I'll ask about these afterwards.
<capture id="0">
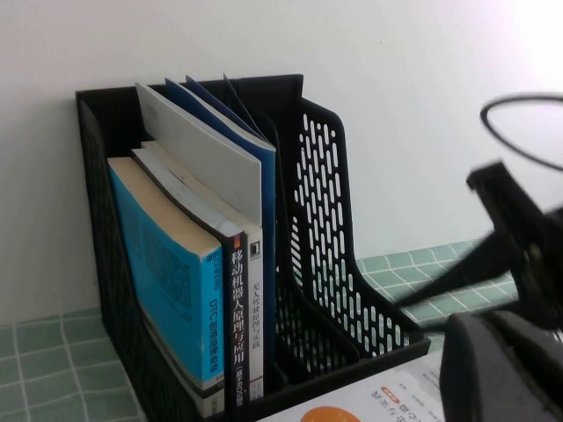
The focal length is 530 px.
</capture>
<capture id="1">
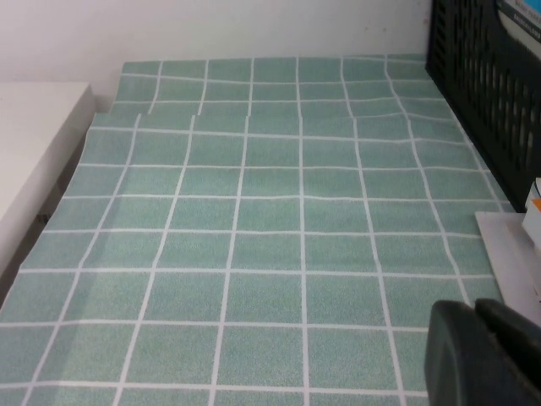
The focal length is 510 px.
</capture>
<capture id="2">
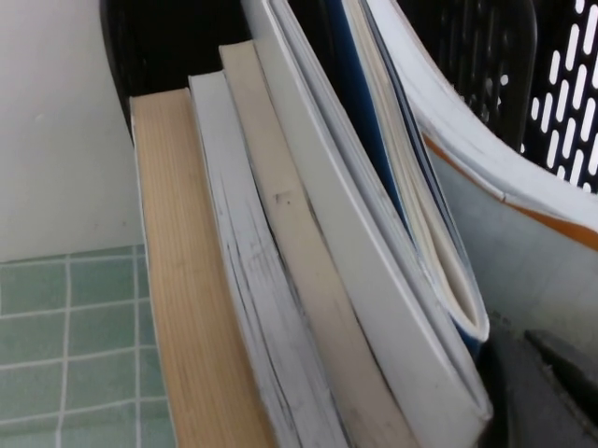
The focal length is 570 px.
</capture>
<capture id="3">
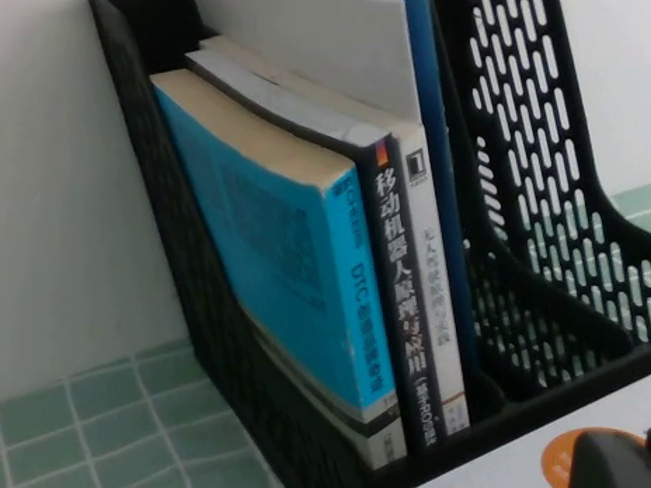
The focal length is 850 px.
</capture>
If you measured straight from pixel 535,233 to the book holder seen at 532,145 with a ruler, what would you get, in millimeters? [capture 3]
65
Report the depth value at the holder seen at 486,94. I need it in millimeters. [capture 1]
417
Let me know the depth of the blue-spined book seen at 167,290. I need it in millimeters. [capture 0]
391
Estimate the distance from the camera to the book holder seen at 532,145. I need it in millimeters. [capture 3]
581
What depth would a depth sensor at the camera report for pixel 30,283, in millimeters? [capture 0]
591
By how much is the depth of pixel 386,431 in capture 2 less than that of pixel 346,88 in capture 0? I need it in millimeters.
509
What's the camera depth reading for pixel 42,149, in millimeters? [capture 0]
530
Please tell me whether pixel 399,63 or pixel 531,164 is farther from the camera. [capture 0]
pixel 531,164
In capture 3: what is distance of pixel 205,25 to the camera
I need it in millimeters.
492
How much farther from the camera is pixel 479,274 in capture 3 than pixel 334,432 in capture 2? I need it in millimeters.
424
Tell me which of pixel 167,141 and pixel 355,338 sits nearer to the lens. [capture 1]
pixel 355,338
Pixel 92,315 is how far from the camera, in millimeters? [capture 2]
438
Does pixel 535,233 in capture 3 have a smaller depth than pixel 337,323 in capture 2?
No
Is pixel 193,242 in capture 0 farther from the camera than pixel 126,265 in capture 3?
No
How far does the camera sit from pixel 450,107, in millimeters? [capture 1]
500
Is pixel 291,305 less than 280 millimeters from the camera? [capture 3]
No
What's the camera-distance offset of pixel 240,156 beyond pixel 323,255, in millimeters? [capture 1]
91
